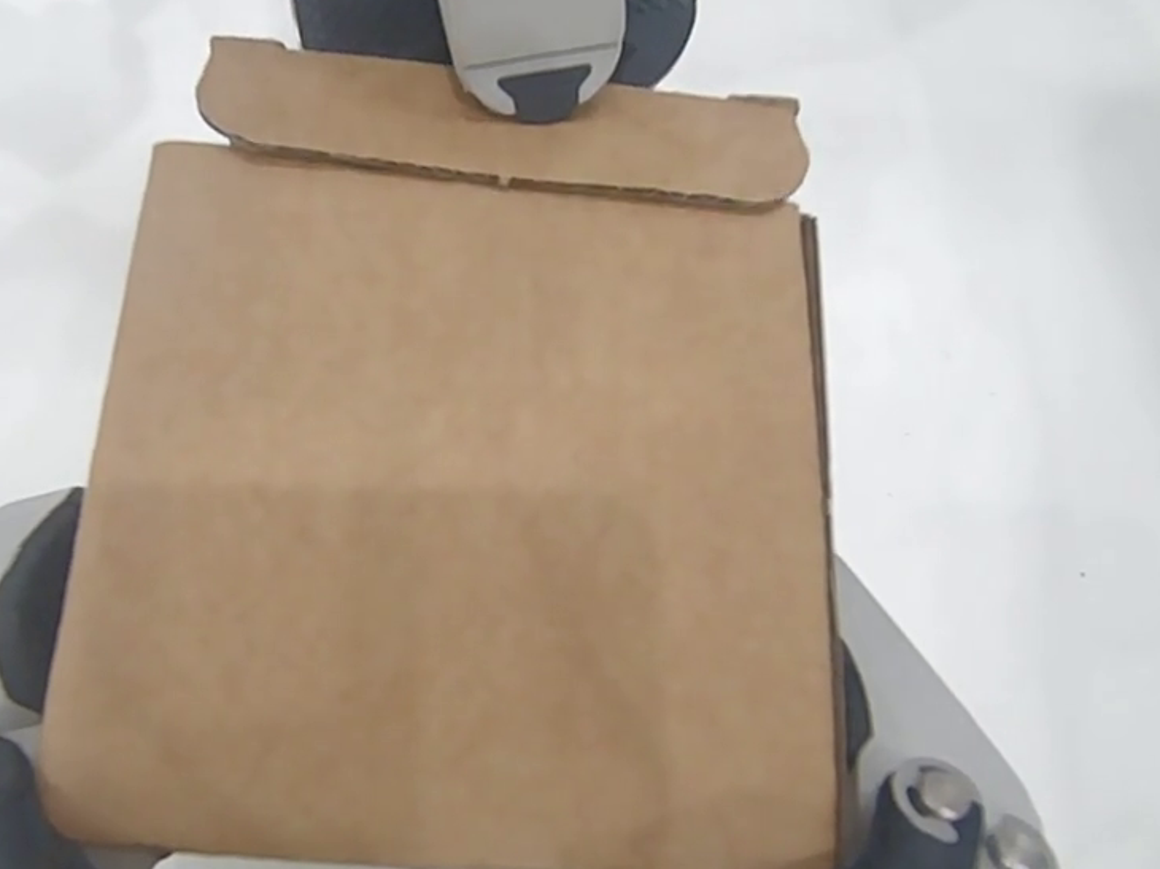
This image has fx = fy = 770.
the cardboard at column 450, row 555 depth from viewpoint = 9.0 centimeters
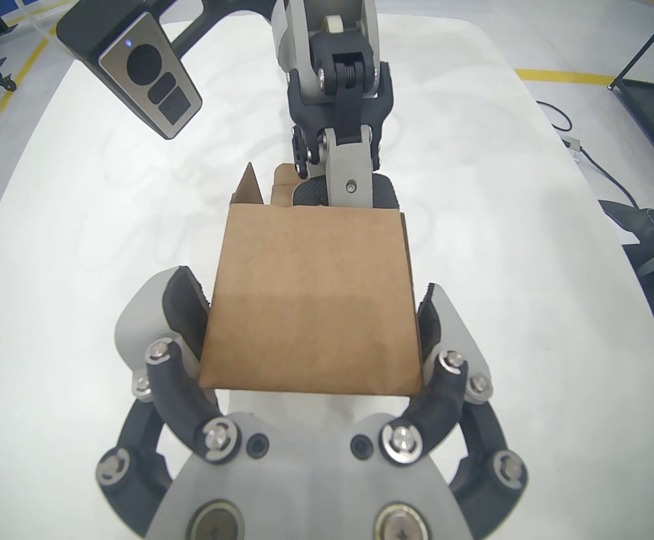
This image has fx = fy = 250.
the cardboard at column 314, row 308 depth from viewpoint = 9.5 centimeters
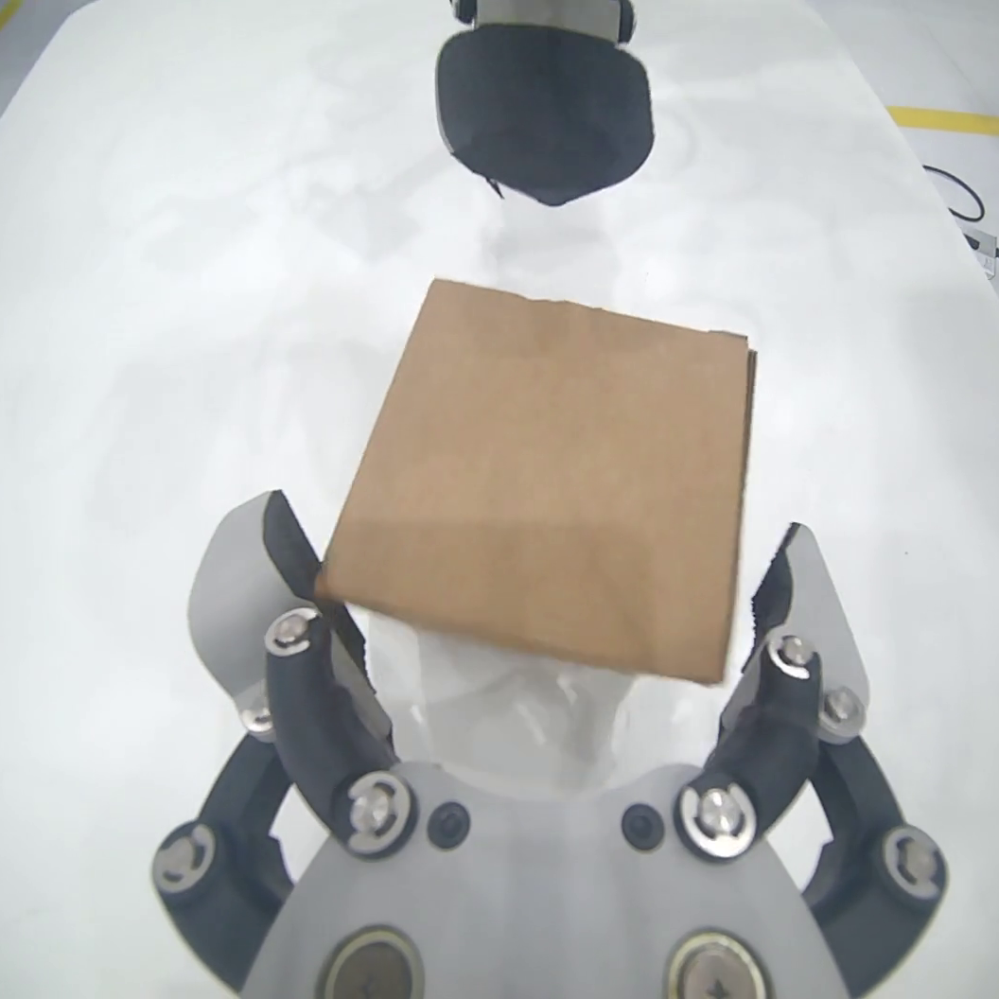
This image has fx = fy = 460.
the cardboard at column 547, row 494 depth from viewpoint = 9.1 centimeters
